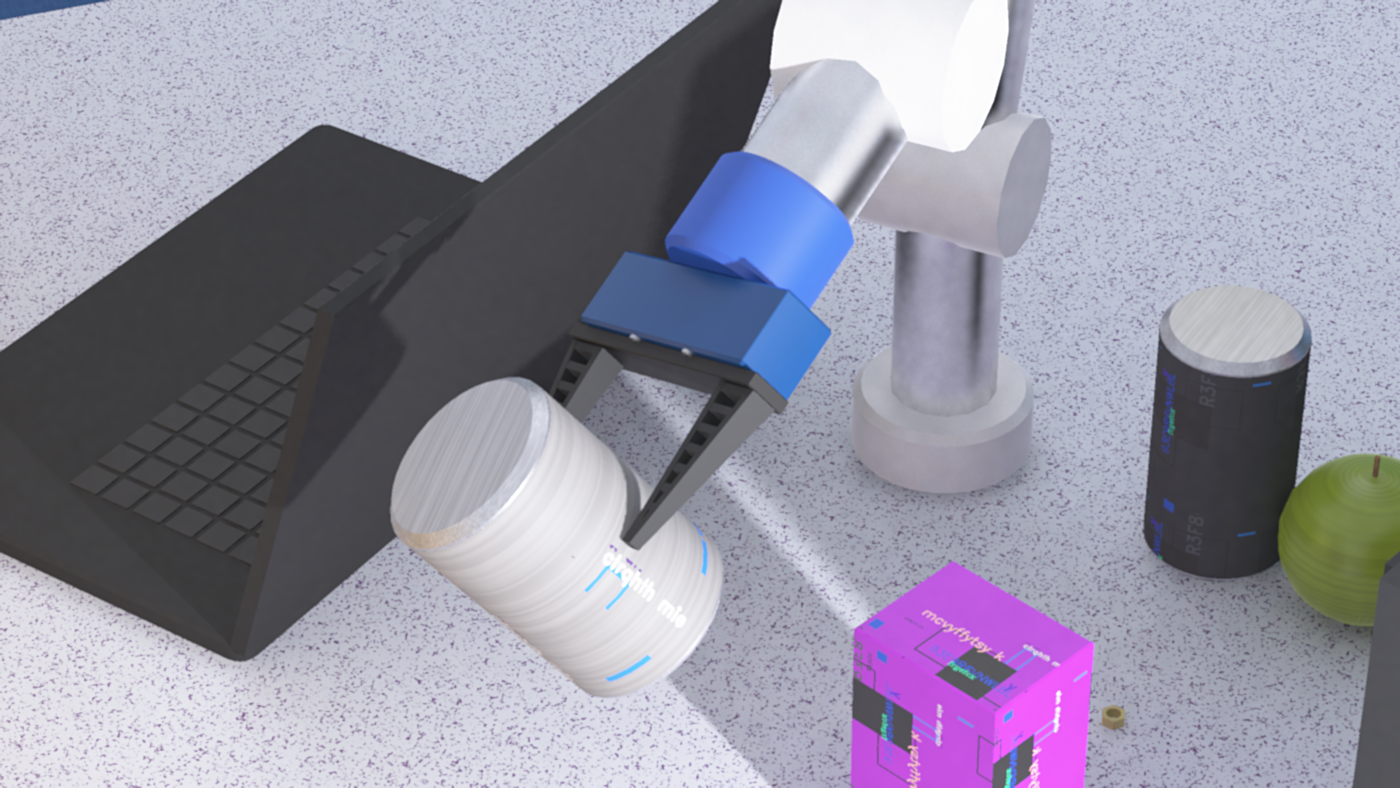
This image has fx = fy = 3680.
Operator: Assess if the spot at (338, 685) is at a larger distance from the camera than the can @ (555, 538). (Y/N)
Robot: Y
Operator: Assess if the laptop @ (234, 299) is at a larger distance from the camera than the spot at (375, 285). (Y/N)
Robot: Y
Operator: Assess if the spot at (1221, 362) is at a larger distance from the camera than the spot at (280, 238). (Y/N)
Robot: N
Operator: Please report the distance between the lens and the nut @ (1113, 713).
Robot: 1.58 metres
